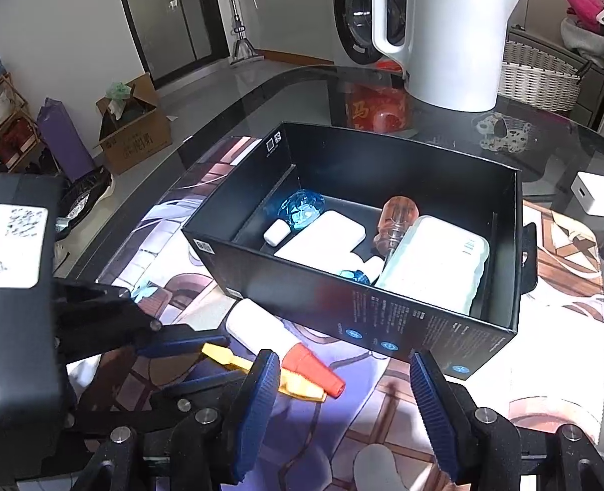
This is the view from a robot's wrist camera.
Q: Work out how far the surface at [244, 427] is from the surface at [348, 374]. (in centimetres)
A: 10.7
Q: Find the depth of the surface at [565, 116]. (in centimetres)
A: 64.6
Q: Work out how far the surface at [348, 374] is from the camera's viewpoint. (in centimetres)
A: 16.7
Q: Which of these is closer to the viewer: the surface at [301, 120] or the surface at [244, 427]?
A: surface at [244, 427]
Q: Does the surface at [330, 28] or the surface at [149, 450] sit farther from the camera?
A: surface at [330, 28]
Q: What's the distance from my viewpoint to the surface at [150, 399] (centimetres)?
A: 12.9
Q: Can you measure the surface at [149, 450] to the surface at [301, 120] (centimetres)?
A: 40.0
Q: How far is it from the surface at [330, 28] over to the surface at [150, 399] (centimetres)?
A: 183.8
